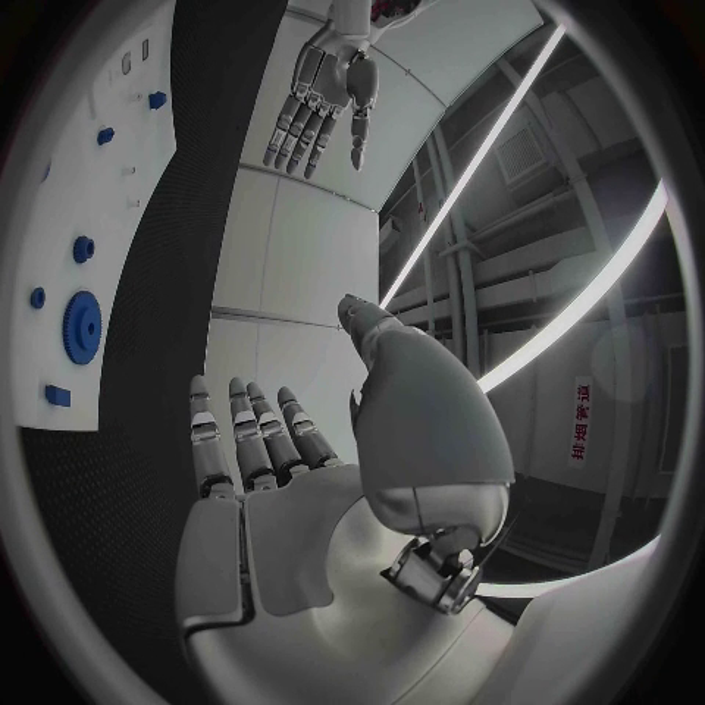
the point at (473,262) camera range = 1.7 m
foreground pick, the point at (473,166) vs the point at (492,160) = The point at (473,166)
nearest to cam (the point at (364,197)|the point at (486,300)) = The point at (364,197)
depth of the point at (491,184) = 1.7 m
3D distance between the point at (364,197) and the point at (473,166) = 1.0 m
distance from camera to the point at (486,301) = 1.6 m
